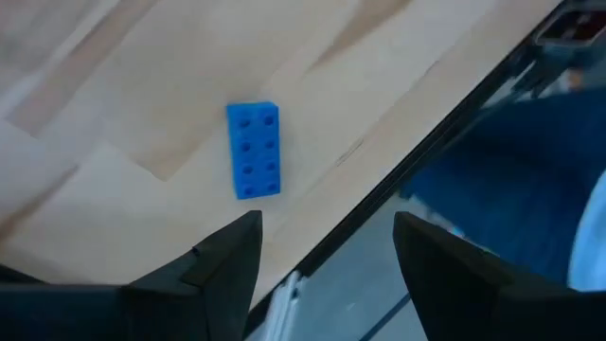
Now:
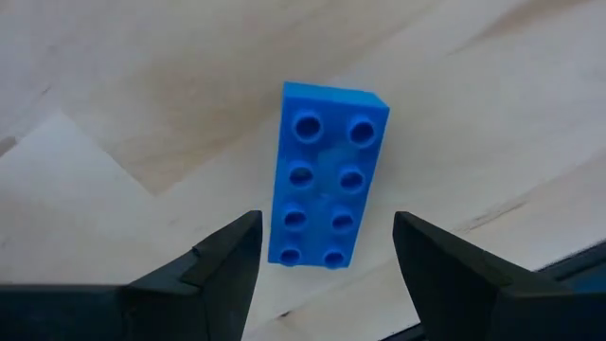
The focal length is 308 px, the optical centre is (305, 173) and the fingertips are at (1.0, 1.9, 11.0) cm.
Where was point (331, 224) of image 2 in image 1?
[266, 168]
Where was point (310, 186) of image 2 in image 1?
[250, 151]
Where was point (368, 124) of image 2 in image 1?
[270, 116]
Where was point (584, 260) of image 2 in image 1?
[407, 165]
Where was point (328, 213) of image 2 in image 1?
[263, 163]
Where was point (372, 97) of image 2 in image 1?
[270, 103]
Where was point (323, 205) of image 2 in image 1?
[259, 159]
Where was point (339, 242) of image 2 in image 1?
[272, 177]
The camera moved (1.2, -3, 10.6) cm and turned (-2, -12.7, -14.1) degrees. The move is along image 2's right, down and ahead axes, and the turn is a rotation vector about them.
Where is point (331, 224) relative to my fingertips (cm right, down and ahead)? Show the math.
In image 1: (266, 168)
Lens distortion: small
Without the rotation = (266, 168) rotated by (2, 12.7, 14.1) degrees = (338, 156)
Parallax in y = 156 - 224 = -68 px
Pixels from centre = 156 - 173 = -17 px
Depth = (focal length * move down - pixels from centre * move ahead) / parallax = (308 * (-3) - (-17) * 10.6) / (-68) = (-924 - (-180.2)) / (-68) = -743.8 / (-68) = 10.9 cm
Right of the camera = (x - centre x) * depth / focal length = (331 - 305) * 10.9 / 308 = 0.9 cm
Down from the camera = (y - centre y) * depth / focal length = (224 - 173) * 10.9 / 308 = 1.8 cm
Offset = (right, down, depth) - fingertips = (0.9, 1.8, 10.9) - (1.0, 1.9, 11.0) = (-0.1, -0.1, -0.1) cm
Between the fingers? yes
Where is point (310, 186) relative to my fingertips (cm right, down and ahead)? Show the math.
In image 1: (250, 151)
Lens distortion: small
Without the rotation = (250, 151) rotated by (2, 12.7, 14.1) degrees = (326, 136)
Parallax in y = 136 - 186 = -50 px
Pixels from centre = 136 - 173 = -37 px
Depth = (focal length * move down - pixels from centre * move ahead) / parallax = (308 * (-3) - (-37) * 10.6) / (-50) = (-924 - (-392.2)) / (-50) = -531.8 / (-50) = 10.6 cm
Right of the camera = (x - centre x) * depth / focal length = (310 - 305) * 10.6 / 308 = 0.2 cm
Down from the camera = (y - centre y) * depth / focal length = (186 - 173) * 10.6 / 308 = 0.4 cm
Offset = (right, down, depth) - fingertips = (0.2, 0.4, 10.6) - (1.0, 1.9, 11.0) = (-0.8, -1.5, -0.4) cm
Between the fingers? maybe
